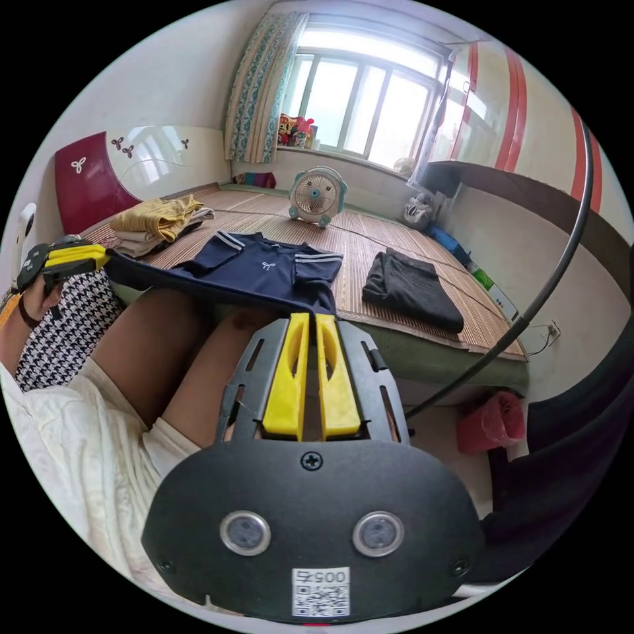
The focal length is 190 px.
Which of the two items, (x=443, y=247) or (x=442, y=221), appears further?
(x=442, y=221)

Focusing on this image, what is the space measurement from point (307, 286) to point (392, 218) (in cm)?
192.7

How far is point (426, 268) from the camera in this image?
734mm

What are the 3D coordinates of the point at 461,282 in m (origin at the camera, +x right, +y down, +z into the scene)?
(0.858, -0.232, 0.906)

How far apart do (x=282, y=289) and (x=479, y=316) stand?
887mm

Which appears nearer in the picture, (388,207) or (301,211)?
(301,211)

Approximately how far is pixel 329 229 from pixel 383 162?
66.54 inches

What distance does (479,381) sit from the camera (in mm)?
571

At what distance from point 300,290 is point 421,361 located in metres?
0.429

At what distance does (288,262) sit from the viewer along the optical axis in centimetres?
65.1

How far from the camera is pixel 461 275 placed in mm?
992

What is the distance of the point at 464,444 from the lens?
74.1 cm

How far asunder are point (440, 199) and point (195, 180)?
8.309 ft

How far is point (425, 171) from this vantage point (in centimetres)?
126.0

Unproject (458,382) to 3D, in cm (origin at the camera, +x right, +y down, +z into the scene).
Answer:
(39.1, 17.1, 41.6)

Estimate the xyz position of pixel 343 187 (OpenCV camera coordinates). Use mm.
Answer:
(134, -755, 885)

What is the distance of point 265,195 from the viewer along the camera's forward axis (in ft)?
4.960

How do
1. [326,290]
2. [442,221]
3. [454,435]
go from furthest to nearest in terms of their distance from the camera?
[442,221], [454,435], [326,290]

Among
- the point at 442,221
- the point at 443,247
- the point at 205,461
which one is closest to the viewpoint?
the point at 205,461

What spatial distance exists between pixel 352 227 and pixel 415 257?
0.464m

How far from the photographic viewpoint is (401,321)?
53.4cm

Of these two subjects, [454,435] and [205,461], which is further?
[454,435]

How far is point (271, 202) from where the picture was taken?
4.276ft
